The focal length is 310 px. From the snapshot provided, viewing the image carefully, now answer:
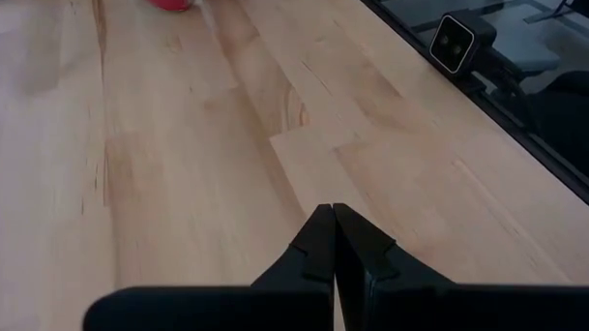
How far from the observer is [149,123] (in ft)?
0.990

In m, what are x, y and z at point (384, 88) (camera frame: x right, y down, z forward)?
(0.091, -0.078, 0.316)

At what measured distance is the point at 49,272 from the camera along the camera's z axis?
0.221m

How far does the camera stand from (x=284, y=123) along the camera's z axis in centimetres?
29.4

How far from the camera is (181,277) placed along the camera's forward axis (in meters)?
0.215

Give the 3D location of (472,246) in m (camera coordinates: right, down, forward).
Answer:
(0.125, 0.057, 0.217)

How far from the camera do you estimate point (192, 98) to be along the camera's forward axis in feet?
1.052

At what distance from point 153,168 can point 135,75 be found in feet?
0.459

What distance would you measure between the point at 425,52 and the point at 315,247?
1.102 ft

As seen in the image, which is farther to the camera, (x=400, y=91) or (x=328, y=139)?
(x=400, y=91)

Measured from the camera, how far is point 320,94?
315 mm

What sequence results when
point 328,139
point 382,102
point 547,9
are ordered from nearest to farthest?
point 328,139 < point 382,102 < point 547,9

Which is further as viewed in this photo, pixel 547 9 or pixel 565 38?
pixel 547 9

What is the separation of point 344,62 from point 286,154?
5.54 inches

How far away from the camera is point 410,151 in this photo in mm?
268

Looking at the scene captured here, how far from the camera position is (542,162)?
254 mm

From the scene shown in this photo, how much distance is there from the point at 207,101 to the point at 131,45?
0.152 meters

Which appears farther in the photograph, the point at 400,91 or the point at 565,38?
the point at 565,38

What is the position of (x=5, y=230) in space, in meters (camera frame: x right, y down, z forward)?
(-0.221, 0.050, 0.241)

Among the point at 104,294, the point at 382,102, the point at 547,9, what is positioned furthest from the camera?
the point at 547,9

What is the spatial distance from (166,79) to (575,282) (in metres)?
0.389

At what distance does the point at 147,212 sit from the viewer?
24.5cm

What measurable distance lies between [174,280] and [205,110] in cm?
16.2
